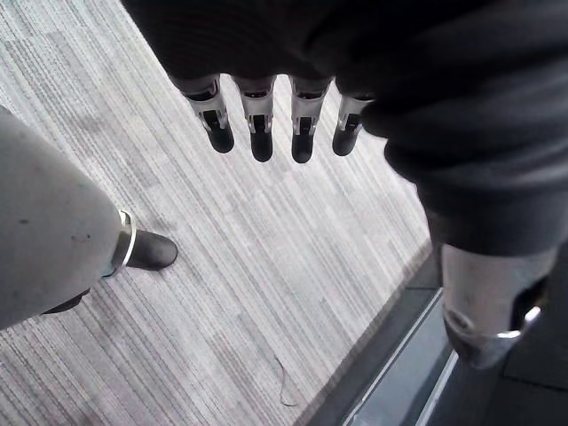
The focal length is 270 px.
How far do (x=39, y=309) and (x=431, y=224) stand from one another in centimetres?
20.4

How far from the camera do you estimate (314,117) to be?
0.498ft

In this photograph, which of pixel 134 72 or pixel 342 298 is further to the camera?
pixel 342 298

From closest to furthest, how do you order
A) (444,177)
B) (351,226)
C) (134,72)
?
(444,177)
(134,72)
(351,226)

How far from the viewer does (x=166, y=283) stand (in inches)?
20.35

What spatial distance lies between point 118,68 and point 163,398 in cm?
63.7

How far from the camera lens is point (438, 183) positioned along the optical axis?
62 millimetres

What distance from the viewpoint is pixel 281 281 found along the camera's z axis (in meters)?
0.634

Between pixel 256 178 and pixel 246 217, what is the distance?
0.101 m

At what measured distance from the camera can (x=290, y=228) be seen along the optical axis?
0.674 m

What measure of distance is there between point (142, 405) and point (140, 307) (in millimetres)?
160

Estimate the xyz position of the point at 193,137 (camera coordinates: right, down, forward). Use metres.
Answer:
(-0.216, -0.185, 0.598)

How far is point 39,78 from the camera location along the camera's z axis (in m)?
0.482

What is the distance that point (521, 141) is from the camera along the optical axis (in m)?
0.051

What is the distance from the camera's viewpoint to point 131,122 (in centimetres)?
54.3

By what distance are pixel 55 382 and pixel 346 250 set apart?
0.634m

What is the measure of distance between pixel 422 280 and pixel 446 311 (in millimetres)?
805

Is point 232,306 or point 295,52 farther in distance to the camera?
point 232,306

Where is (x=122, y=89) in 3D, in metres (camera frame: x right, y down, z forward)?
(-0.340, -0.265, 0.546)

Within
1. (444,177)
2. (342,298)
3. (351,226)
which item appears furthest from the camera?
(351,226)

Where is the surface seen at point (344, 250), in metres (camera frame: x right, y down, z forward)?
(0.145, 0.082, 0.743)

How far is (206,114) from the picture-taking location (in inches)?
5.38

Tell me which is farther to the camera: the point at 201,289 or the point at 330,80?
the point at 201,289
